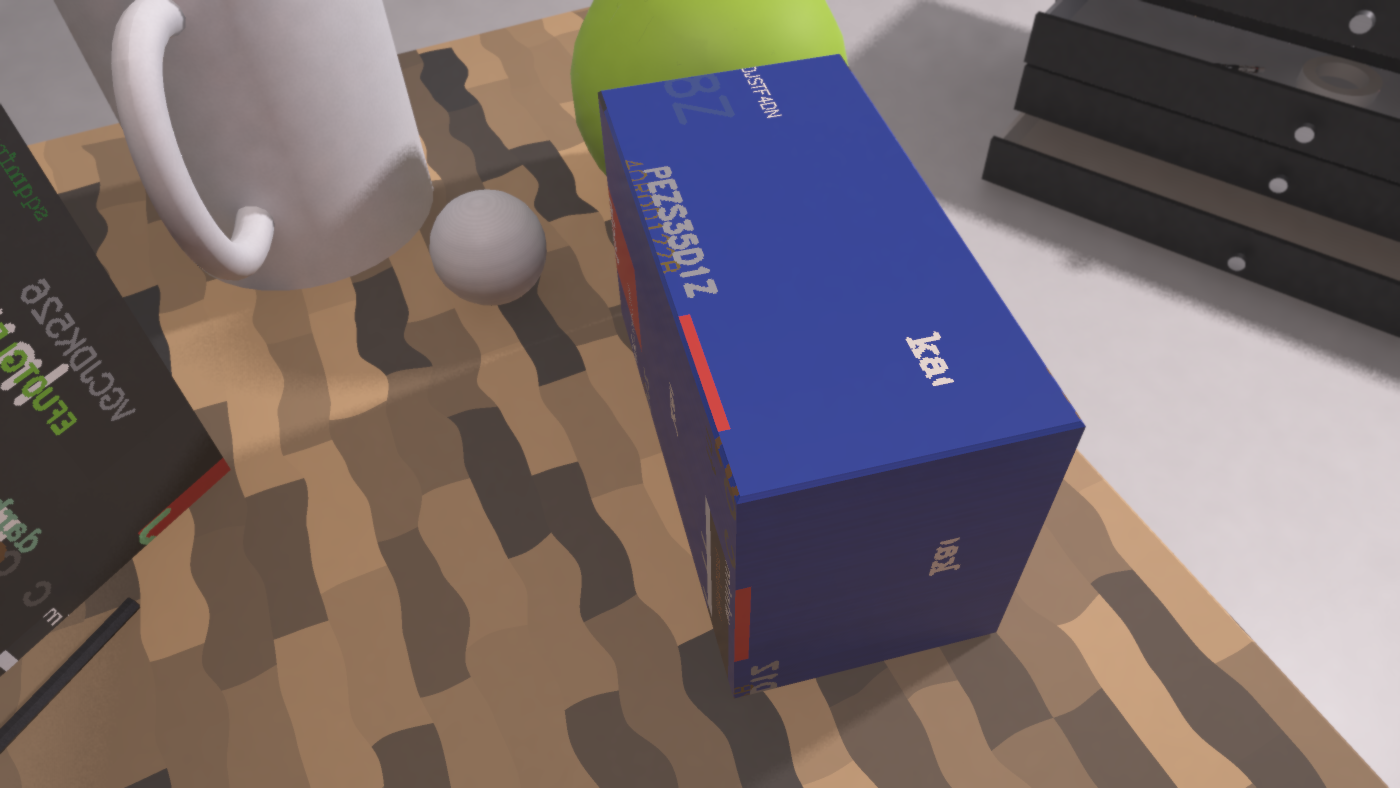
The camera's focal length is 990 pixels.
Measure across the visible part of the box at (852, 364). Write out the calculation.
Real span: about 13.9 cm
Edges: (765, 65), (934, 647)
Span in the image = sqrt((934 - 765)^2 + (647 - 65)^2) = 606 px
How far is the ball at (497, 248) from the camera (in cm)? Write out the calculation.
Real span: about 3.1 cm
Edges: (430, 248), (546, 248)
Span in the image = 546 - 430 = 116 px
Depth = focal length * real span / span in the image = 990 * 3.1 / 116 = 26.5 cm
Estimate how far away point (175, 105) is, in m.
0.250
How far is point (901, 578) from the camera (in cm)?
18.9
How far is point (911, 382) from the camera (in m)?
0.171
